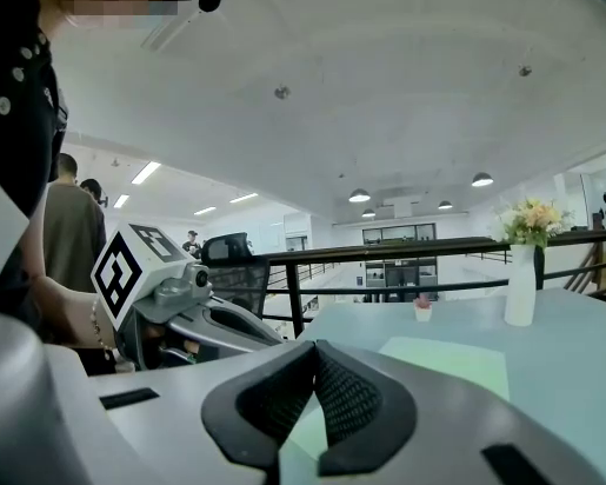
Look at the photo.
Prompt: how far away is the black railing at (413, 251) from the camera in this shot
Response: Around 0.738 metres

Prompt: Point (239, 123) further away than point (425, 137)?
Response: No

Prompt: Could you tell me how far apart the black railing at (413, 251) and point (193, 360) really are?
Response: Around 0.871 metres

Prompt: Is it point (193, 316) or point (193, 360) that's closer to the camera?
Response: Point (193, 360)

